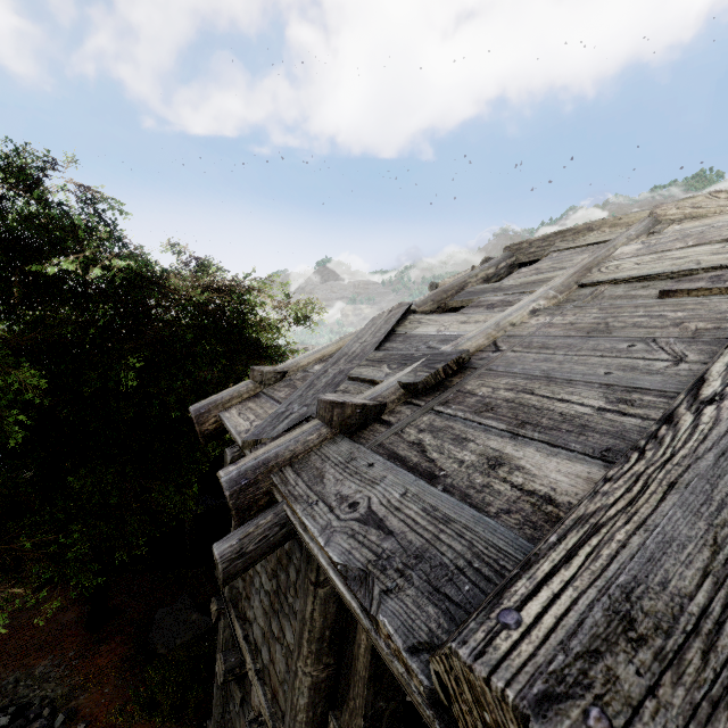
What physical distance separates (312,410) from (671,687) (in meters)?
2.92

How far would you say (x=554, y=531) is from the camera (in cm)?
104

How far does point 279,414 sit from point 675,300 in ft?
11.0

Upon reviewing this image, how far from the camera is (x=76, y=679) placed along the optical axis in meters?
9.88

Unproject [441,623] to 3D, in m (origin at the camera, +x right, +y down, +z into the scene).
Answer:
(0.26, 0.86, 1.20)

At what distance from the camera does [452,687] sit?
921 millimetres

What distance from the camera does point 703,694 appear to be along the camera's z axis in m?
0.71

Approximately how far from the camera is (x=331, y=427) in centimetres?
276

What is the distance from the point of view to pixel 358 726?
261cm

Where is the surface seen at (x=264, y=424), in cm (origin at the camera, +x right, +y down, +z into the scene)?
(-91, 55, 331)

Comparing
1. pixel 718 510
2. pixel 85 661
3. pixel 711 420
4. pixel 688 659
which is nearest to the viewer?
pixel 688 659

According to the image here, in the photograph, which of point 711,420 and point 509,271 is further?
point 509,271

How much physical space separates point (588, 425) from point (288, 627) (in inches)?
135

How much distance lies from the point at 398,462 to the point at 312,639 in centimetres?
182

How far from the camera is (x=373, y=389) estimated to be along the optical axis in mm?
3082

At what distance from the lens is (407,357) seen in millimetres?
3619

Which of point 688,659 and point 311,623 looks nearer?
point 688,659

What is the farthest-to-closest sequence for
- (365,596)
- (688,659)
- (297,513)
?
1. (297,513)
2. (365,596)
3. (688,659)

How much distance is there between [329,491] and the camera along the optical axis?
6.84 ft

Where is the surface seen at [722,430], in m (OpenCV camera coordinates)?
(1.10, 0.20, 1.12)

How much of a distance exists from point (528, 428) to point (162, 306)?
281 inches

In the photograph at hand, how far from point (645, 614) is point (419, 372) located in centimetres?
230

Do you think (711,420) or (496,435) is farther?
(496,435)
